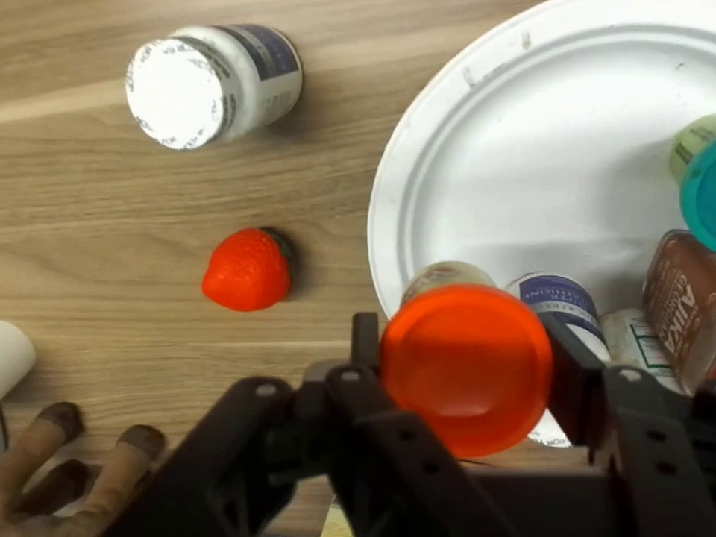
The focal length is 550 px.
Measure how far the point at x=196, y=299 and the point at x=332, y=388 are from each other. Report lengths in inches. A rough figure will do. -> 9 inches
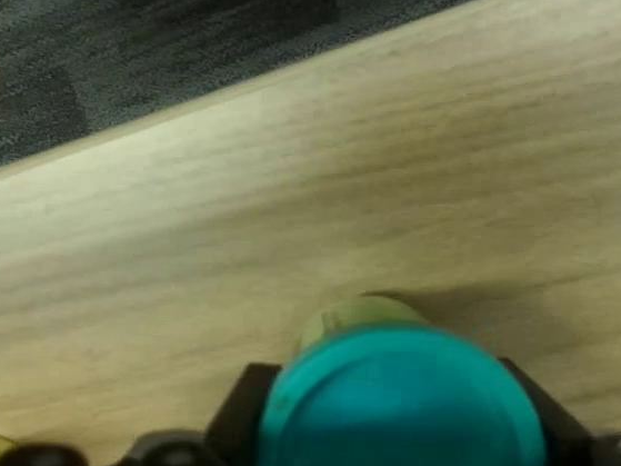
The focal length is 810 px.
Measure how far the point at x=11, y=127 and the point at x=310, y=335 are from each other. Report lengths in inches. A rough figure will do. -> 48 inches
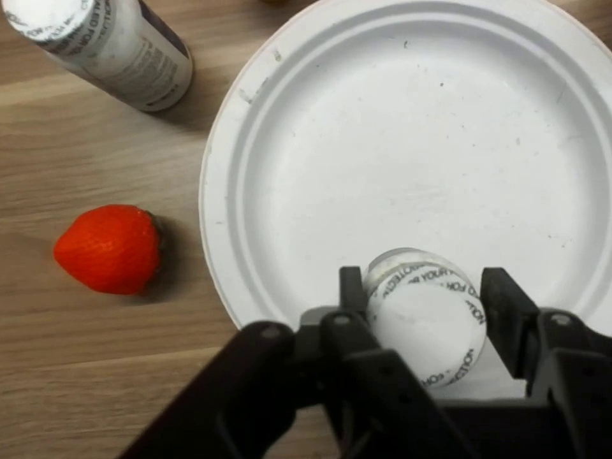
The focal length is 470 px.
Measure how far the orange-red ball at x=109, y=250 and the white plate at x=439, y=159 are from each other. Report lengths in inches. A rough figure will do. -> 6 inches
